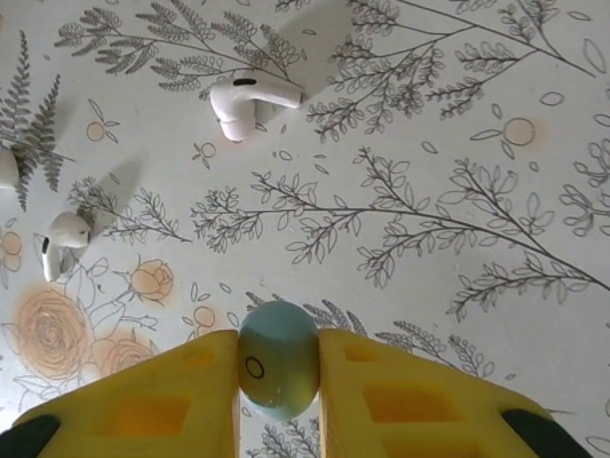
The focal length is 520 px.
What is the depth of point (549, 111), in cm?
16.2
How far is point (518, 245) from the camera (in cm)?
16.5
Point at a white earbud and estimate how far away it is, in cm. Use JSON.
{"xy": [234, 98], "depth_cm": 18.0}
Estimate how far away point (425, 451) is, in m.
0.06
